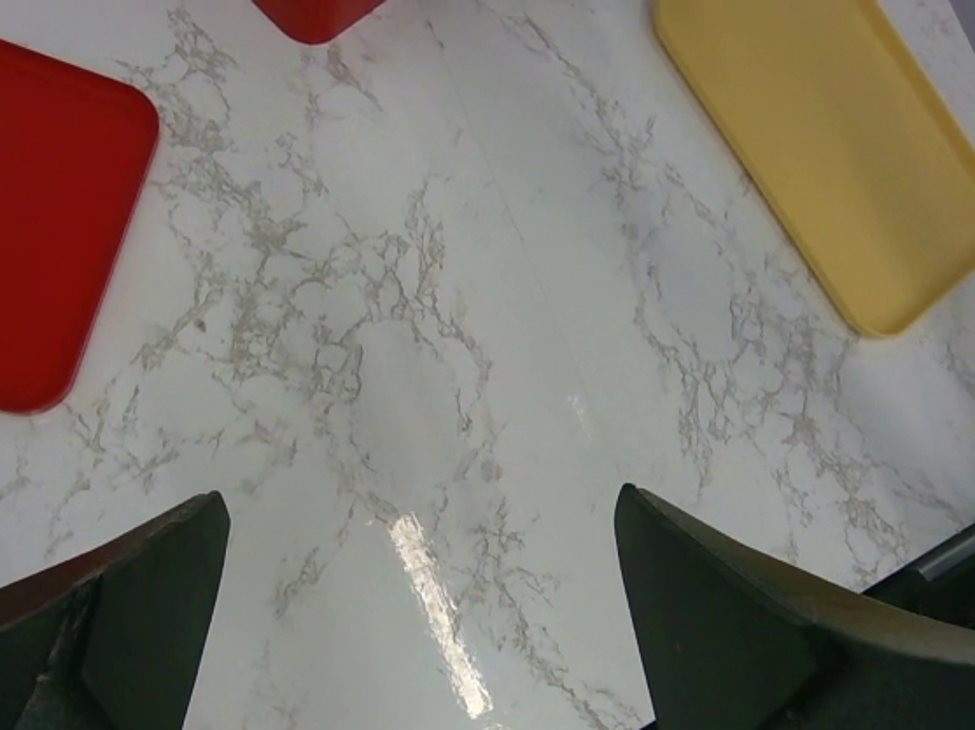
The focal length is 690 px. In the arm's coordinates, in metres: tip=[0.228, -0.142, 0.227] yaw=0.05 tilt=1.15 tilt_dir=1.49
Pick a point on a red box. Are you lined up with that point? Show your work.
Red box: pixel (307, 27)
Spot straight below the gripper: (304, 560)
Offset right in the picture ≈ -0.014 m
Offset up in the picture ≈ 0.303 m
Picture right, in the arm's axes = (cos(yaw), sin(yaw)) = (cos(0.05), sin(0.05)) = (0.999, 0.050)
Picture up, in the arm's axes = (-sin(yaw), cos(yaw)) = (-0.050, 0.999)
Move = offset right × picture right + offset up × picture up = -0.014 × (0.999, 0.050) + 0.303 × (-0.050, 0.999) = (-0.029, 0.302) m
Target = tip + move = (0.228, -0.142) + (-0.029, 0.302) = (0.199, 0.160) m
Length of the move = √((-0.029)² + 0.302²) = 0.303 m
Lined up (within 0.02 m)? 0.303 ≥ 0.02, so no
